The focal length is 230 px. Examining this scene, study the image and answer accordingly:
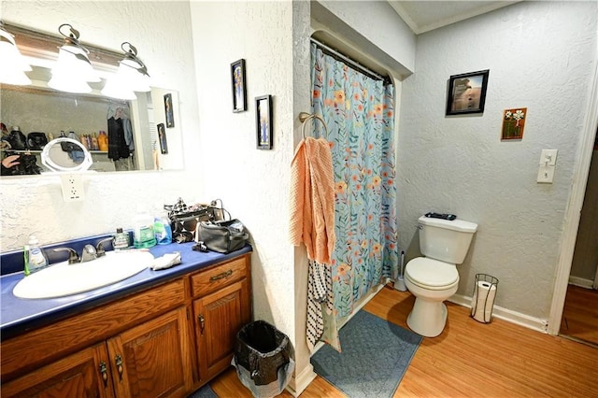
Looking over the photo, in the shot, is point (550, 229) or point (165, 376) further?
point (550, 229)

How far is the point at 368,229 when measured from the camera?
2.00 m

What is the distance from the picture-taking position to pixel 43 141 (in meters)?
1.13

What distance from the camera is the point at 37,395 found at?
31.8 inches

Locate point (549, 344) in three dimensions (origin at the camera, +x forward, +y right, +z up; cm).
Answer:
(165, 176, -102)

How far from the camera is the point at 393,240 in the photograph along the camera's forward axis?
2.26 metres

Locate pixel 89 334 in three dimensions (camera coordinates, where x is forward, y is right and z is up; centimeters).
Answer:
(89, -79, -51)

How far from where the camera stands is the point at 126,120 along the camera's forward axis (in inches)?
54.3

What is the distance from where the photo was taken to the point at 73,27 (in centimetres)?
118

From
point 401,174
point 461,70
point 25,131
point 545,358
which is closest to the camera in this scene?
point 25,131

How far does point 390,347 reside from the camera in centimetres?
164

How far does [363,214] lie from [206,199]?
4.08ft

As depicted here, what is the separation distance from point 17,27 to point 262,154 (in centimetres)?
120

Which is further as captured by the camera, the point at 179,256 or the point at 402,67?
the point at 402,67

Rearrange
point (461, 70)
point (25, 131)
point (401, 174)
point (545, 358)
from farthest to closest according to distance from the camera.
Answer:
point (401, 174), point (461, 70), point (545, 358), point (25, 131)

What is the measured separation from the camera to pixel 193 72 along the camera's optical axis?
1.64 m

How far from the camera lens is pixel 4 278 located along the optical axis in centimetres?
101

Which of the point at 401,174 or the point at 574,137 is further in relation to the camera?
the point at 401,174

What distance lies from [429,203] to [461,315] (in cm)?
98

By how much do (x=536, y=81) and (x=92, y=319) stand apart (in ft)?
9.37

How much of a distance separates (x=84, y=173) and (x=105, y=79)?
1.73ft

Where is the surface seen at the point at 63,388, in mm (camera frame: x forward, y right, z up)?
(857, -862, -692)

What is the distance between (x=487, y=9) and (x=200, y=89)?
2170 millimetres
